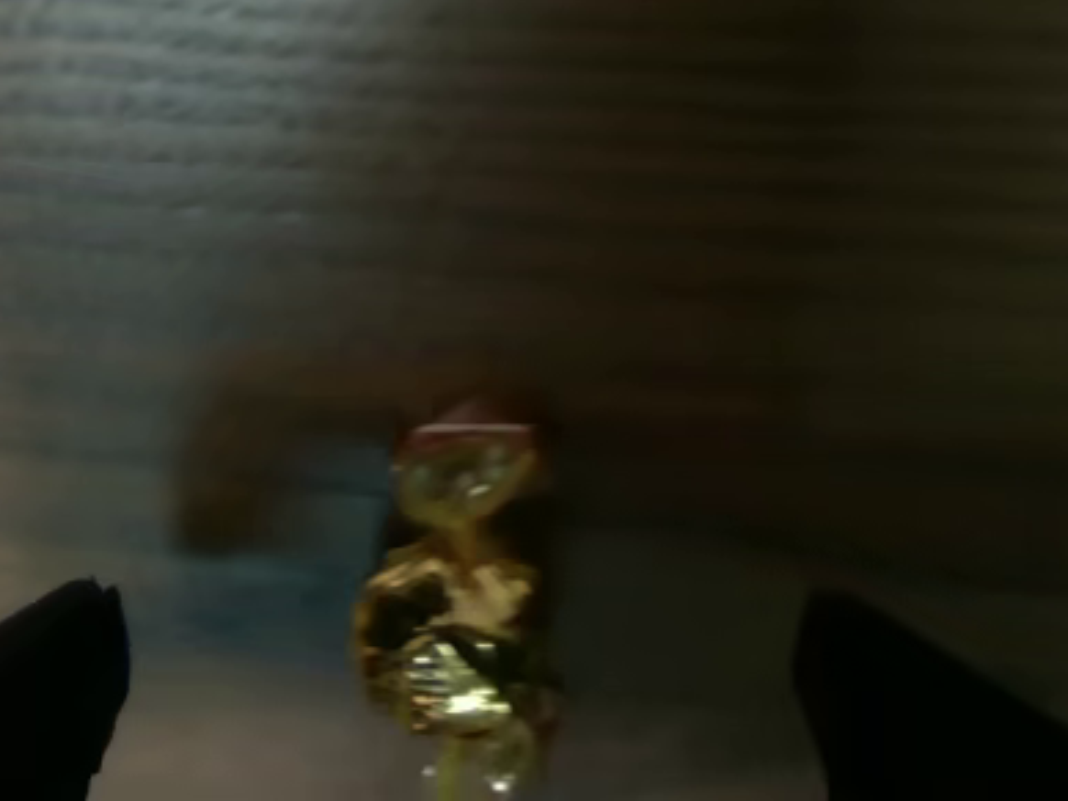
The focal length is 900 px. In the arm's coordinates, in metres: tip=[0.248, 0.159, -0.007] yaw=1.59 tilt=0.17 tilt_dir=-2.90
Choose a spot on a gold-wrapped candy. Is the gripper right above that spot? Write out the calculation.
Gold-wrapped candy: at (466, 609)
Where the gripper would land: (474, 591)
Offset right in the picture ~ -0.001 m
Offset up in the picture ~ 0.001 m
Picture right, in the arm's axes = (cos(yaw), sin(yaw)) = (cos(1.59), sin(1.59)) = (-0.019, 1.000)
Picture up, in the arm's axes = (-sin(yaw), cos(yaw)) = (-1.000, -0.019)
Move = offset right * picture right + offset up * picture up = -0.001 * (-0.019, 1.000) + 0.001 * (-1.000, -0.019) = (-0.001, -0.001) m
New position = tip + move = (0.248, 0.159) + (-0.001, -0.001) = (0.247, 0.158) m
Distance to move = sqrt((-0.001)**2 + (-0.001)**2) = 0.001 m
Lined up (within 0.02 m)? 0.001 < 0.02, so yes
